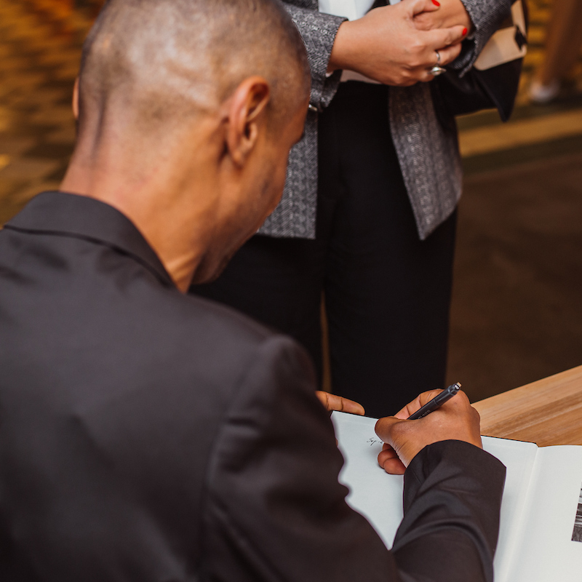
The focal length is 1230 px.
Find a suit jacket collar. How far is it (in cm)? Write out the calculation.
Pixel: (87, 226)
Endpoints: (28, 204), (173, 284)
Size in the image = √((173 - 28)² + (284 - 204)²) = 166 px
Physical size ≈ 16.1 cm
Distance = focal length × physical size / size in the image = 1230 × 16.1 / 166 = 119.3 cm
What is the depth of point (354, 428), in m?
1.599
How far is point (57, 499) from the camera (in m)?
1.099
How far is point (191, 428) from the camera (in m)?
1.074
